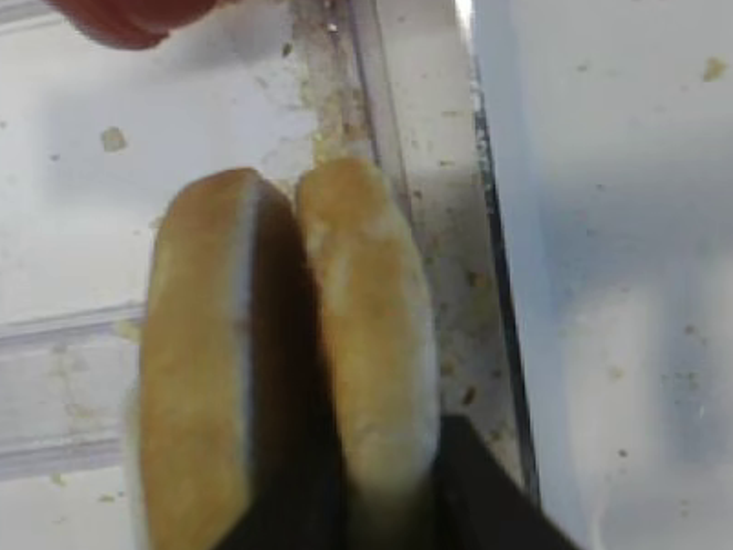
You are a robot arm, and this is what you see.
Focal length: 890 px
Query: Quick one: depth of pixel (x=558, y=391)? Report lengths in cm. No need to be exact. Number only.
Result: 19
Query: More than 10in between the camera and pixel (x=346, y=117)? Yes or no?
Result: No.
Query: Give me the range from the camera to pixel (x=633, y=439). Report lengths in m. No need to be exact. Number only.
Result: 0.19
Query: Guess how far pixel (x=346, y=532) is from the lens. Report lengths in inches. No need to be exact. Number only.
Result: 4
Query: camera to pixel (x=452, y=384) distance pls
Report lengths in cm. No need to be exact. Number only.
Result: 20
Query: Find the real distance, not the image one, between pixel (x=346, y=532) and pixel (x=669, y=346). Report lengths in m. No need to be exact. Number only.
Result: 0.11
